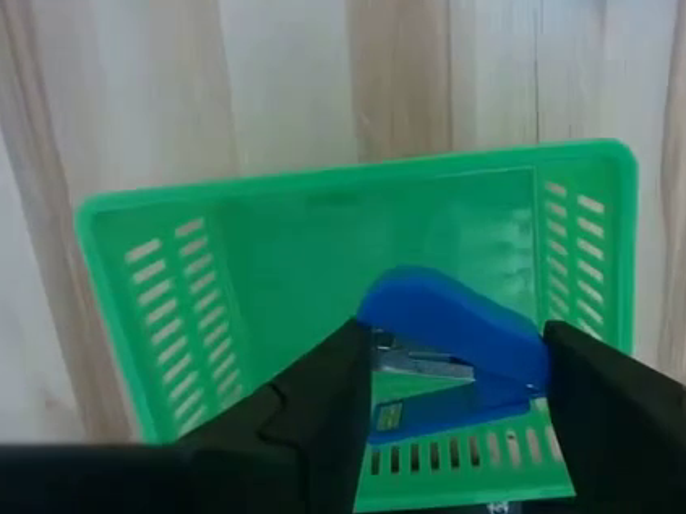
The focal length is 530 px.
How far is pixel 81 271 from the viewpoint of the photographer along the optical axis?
0.218 meters

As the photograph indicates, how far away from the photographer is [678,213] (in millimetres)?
180

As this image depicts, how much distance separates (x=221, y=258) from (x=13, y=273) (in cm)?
8.3

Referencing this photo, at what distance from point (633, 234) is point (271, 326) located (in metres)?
0.139

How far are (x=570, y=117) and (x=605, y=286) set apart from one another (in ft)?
0.214

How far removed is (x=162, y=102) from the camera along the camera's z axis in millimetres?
193

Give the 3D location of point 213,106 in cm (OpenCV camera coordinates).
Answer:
(-4.5, -5.3, 19.1)

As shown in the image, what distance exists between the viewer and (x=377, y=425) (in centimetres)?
11.5

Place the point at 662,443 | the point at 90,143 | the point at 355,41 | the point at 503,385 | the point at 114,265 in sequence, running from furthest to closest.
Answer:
the point at 90,143 > the point at 355,41 > the point at 114,265 > the point at 503,385 > the point at 662,443

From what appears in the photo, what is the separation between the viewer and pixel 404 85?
17.9cm

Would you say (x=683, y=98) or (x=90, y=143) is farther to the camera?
(x=90, y=143)

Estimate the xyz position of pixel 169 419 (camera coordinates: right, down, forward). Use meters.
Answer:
(-0.054, 0.052, 0.175)

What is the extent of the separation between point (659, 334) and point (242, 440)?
192 mm

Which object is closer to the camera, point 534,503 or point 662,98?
point 662,98

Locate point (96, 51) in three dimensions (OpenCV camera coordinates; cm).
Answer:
(-8.3, -7.1, 19.0)

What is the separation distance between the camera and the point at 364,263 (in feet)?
0.662

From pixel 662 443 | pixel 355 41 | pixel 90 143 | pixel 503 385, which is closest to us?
pixel 662 443

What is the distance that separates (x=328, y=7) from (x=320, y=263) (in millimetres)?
90

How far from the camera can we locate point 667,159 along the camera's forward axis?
0.571 ft

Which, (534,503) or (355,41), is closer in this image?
(355,41)

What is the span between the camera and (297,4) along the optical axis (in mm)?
176

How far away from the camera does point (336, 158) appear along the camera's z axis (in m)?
0.190
